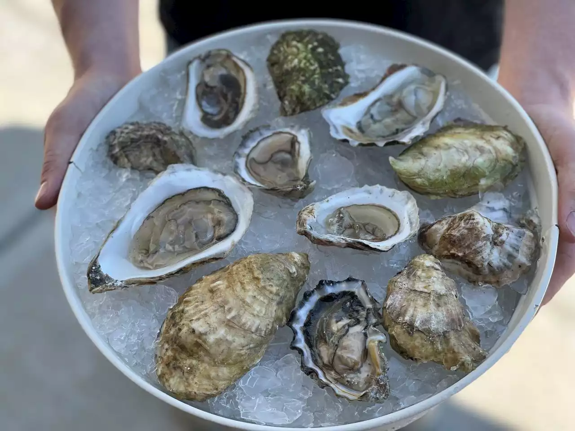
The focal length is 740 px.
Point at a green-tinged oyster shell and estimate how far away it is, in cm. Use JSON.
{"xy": [460, 160], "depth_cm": 44.5}
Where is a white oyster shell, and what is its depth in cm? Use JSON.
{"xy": [154, 195], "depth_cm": 45.2}
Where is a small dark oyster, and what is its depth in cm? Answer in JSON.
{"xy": [306, 70], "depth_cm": 48.8}
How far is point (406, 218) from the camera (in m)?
0.433
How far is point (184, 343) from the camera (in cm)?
38.8
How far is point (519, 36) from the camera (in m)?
0.529
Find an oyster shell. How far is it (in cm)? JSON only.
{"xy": [172, 229], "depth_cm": 45.6}
